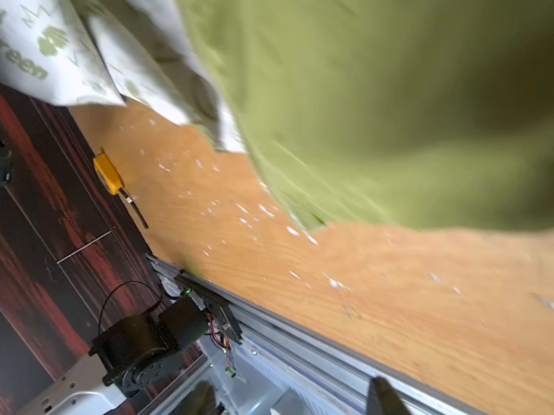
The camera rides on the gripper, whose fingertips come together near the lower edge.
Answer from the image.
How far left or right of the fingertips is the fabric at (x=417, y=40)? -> 3.7cm to the right
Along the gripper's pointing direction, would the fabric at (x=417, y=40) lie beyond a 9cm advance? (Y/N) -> N
